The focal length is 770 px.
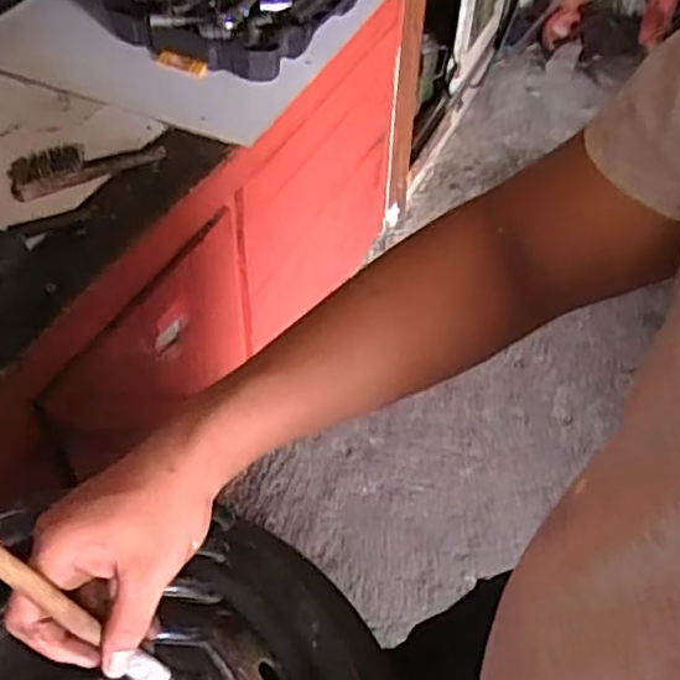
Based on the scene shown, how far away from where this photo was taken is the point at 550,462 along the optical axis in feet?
5.400

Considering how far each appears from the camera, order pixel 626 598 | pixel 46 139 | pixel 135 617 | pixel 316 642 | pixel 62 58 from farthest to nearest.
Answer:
pixel 62 58
pixel 46 139
pixel 316 642
pixel 135 617
pixel 626 598

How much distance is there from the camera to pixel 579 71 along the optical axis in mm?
2533

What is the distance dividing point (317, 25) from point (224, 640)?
1022 millimetres

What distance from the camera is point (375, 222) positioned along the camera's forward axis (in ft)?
6.140

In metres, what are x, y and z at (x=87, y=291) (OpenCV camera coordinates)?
(-0.308, -0.058, 0.939)

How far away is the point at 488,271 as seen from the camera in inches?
15.96

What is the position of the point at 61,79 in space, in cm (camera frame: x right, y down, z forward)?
(-43.8, -40.7, 122.4)

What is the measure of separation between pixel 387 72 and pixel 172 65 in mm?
527

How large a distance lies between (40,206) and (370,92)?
786 mm

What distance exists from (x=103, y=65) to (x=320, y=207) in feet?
1.560

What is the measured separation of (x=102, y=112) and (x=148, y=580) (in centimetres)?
91.4

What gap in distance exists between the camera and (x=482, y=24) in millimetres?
2327

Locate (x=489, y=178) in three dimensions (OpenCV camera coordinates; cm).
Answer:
(43.6, -46.7, 225.5)

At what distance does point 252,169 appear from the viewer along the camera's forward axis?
121.2 cm

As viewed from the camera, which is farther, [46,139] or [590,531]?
[46,139]

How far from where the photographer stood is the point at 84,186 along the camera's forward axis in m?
1.032

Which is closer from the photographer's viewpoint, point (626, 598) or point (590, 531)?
point (626, 598)

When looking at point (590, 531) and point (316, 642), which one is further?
point (316, 642)

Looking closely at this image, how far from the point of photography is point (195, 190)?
1.063 m

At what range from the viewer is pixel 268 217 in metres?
1.351

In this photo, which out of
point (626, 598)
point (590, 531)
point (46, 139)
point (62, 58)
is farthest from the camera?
point (62, 58)

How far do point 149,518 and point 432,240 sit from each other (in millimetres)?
210
